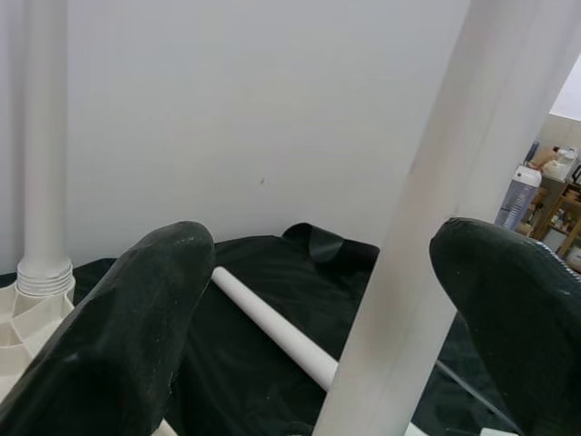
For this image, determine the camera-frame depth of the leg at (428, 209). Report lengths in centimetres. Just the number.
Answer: 11.8
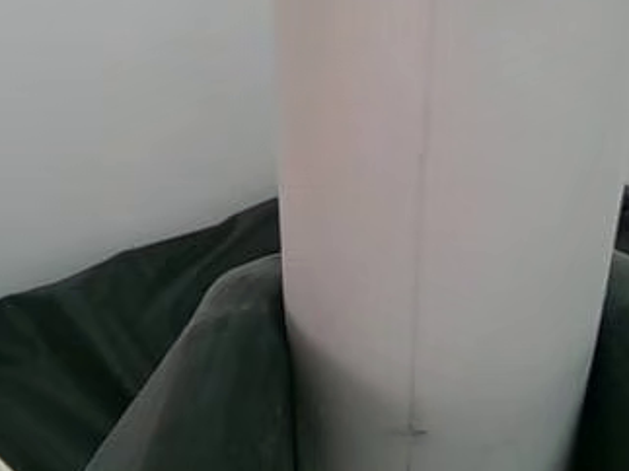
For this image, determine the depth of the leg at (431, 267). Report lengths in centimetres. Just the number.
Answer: 6.4
